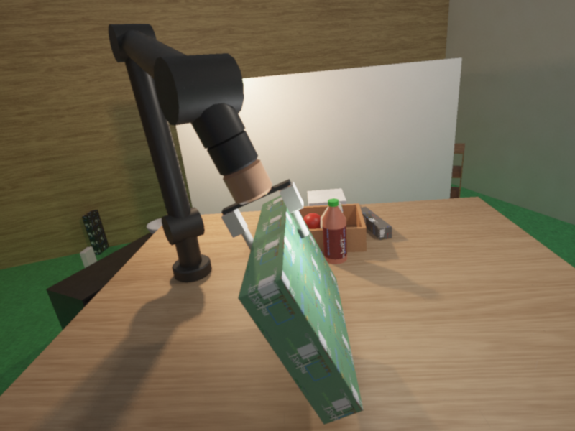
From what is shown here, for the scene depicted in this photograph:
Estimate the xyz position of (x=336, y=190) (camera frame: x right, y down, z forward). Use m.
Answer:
(0.184, -0.094, 1.340)

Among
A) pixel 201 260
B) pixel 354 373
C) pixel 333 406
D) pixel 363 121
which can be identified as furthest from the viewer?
pixel 363 121

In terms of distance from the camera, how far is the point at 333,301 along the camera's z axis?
1.918ft

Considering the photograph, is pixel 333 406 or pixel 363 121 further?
pixel 363 121

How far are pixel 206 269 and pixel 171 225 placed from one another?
161mm

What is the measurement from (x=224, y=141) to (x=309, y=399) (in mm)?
340

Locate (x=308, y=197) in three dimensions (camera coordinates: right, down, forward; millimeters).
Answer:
(78, -68, 1299)

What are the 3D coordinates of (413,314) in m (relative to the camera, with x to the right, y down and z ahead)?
(0.270, 0.211, 0.754)

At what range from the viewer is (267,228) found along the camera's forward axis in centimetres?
54.2

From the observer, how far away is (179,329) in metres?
0.777

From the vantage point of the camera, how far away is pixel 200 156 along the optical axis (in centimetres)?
164.8

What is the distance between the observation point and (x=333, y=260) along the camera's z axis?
0.973 meters

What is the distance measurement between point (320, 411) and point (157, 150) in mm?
693

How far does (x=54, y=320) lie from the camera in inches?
93.96

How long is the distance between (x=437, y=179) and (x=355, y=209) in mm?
663

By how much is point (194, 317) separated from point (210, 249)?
343 millimetres

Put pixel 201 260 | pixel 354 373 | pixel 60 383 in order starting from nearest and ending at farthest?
1. pixel 354 373
2. pixel 60 383
3. pixel 201 260

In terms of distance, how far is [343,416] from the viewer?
44.4cm

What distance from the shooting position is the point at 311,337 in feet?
1.317

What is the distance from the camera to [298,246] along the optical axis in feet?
1.737

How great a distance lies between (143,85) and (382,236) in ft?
2.537

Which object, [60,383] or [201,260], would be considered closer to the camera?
[60,383]

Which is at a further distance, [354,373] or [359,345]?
[359,345]
